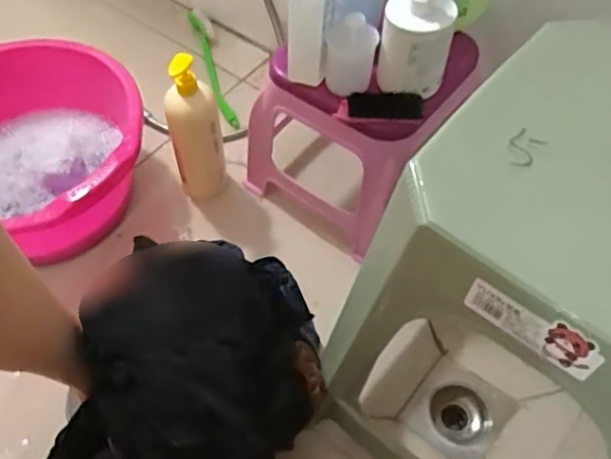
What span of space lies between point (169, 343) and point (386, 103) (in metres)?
0.407

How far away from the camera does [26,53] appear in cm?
97.1

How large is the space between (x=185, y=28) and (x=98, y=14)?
0.666ft

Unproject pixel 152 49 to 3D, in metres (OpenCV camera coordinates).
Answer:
(-0.340, -0.395, 1.281)

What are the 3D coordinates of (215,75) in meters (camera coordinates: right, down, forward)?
(-0.202, -0.336, 1.282)

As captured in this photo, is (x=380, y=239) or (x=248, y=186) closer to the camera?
(x=380, y=239)

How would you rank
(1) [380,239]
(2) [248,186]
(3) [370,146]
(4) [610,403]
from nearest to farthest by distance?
(4) [610,403], (1) [380,239], (3) [370,146], (2) [248,186]

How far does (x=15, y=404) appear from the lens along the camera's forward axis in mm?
828

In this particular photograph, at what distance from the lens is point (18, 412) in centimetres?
82.5

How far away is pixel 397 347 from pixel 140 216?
1.573 ft

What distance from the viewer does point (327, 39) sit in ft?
2.556

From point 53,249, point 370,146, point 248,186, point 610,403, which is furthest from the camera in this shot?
point 248,186

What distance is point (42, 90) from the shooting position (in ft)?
3.367

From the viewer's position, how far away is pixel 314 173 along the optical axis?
1.091 metres

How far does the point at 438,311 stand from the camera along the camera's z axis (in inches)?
18.45

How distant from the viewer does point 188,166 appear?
38.91 inches

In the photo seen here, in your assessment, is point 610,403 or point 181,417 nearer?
point 610,403

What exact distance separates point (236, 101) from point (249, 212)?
31.2 centimetres

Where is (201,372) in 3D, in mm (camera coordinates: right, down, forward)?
(-111, 149, 608)

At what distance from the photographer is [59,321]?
0.561 m

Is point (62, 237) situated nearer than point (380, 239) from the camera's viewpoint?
No

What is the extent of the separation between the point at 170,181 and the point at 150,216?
0.279ft

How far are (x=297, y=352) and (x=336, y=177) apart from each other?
46.4cm
